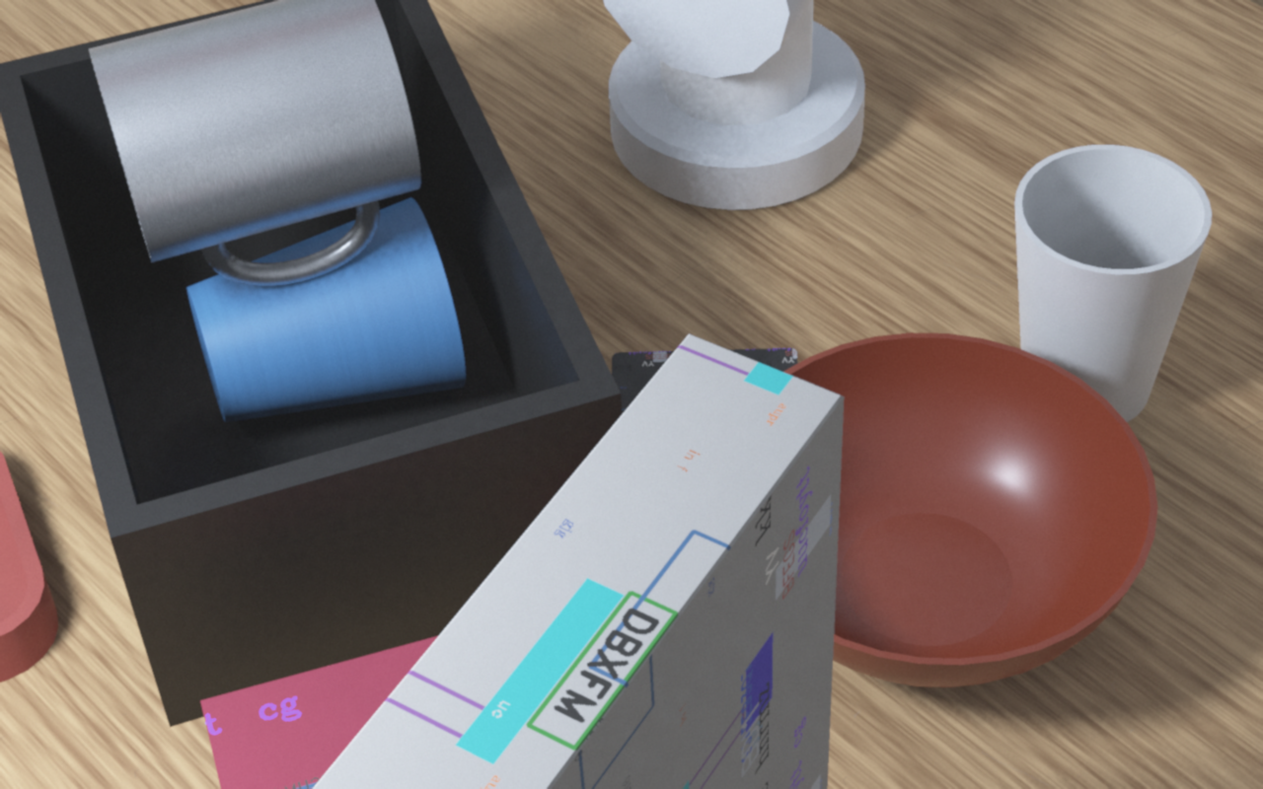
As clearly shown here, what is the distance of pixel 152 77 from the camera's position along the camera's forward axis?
89.6 centimetres

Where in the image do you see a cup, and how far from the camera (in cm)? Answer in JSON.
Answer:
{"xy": [334, 326], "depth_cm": 98.9}

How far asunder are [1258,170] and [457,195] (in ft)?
1.318

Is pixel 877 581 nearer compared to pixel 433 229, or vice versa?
pixel 877 581

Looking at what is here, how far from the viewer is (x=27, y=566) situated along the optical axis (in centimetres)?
96.0

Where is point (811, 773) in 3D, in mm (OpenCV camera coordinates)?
(61, 128, 773)

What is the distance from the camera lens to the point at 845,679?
0.938m

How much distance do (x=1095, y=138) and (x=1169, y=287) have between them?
22.4 centimetres

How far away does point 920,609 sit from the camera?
37.65 inches

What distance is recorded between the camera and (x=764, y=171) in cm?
111.5

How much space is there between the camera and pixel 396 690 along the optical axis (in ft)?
1.929

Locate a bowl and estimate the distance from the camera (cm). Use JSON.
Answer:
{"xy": [976, 508], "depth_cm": 99.1}

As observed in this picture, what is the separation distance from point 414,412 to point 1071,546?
0.986 feet

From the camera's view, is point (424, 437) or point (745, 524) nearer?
point (745, 524)

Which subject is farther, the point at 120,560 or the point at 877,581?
the point at 877,581

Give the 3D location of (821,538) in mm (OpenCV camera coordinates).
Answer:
(57, 43, 685)

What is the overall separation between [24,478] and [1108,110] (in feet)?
1.865

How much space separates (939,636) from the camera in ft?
3.104

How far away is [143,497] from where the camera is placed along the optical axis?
101.7 centimetres
